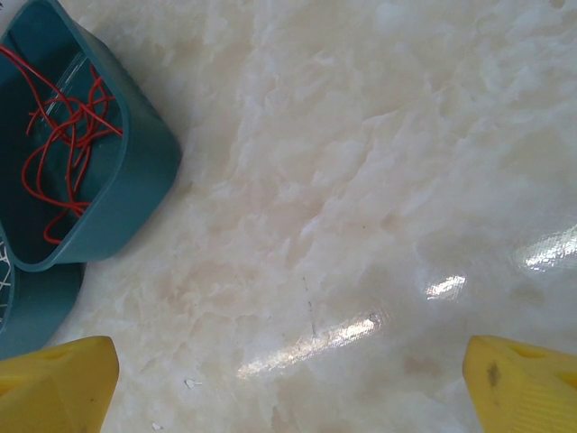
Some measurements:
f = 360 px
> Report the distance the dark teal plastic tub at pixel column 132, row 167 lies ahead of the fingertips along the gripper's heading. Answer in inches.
6.7
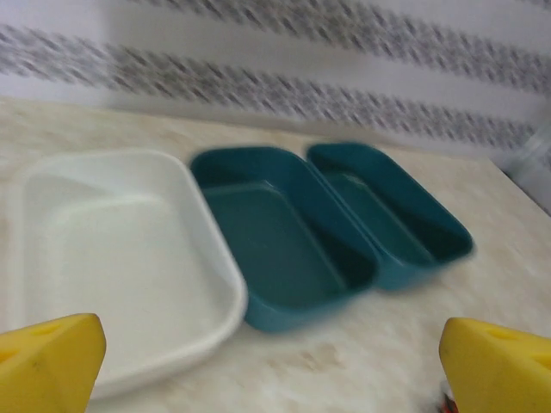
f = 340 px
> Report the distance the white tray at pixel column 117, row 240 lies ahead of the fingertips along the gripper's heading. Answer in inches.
9.6
